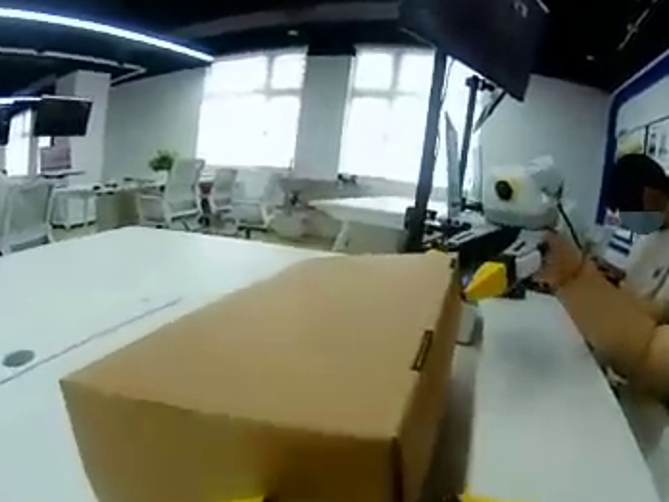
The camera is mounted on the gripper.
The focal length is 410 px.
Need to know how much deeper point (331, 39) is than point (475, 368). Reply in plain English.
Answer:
My estimate is 405 centimetres.
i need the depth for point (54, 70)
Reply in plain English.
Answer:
That's 437 centimetres.
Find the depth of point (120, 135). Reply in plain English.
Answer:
About 553 centimetres from the camera.
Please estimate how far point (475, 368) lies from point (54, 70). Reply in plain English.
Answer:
Somewhere around 642 centimetres.
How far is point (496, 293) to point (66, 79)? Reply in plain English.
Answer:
Estimated: 656 centimetres.
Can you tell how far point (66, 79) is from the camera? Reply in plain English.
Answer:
Roughly 466 centimetres from the viewpoint.
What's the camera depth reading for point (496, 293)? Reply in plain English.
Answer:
34 centimetres.
